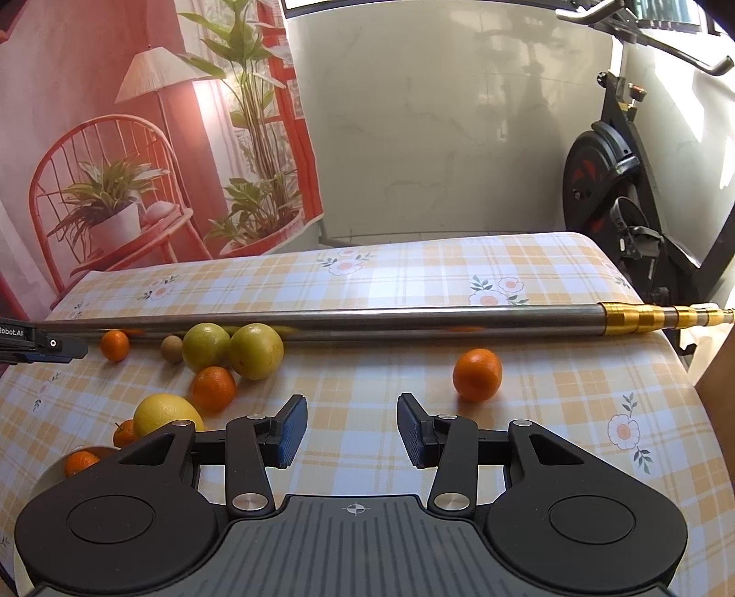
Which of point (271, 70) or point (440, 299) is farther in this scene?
point (271, 70)

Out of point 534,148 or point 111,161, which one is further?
point 534,148

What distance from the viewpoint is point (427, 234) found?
138.8 cm

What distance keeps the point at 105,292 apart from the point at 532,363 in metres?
0.62

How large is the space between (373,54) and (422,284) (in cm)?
108.7

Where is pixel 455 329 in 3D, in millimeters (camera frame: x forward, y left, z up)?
(269, -84, -7)

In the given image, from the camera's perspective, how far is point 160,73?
58.8cm

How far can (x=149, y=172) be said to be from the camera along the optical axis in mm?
688

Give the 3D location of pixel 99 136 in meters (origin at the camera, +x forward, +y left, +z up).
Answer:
(0.545, 0.583, 0.426)

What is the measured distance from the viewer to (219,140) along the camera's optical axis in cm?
81.4

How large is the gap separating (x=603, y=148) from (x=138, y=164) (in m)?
1.27

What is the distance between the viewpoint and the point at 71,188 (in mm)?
540

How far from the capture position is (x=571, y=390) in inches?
8.68

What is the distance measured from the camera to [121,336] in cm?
32.5

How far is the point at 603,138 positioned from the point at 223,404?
1.12 m

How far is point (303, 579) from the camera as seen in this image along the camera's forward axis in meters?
0.04

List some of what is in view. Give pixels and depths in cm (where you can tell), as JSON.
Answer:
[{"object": "white bowl", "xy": [48, 473]}, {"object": "lone orange", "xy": [477, 374], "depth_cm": 22.0}, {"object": "yellow lemon", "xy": [163, 413]}]

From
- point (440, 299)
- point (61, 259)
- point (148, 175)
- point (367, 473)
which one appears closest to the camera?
point (367, 473)
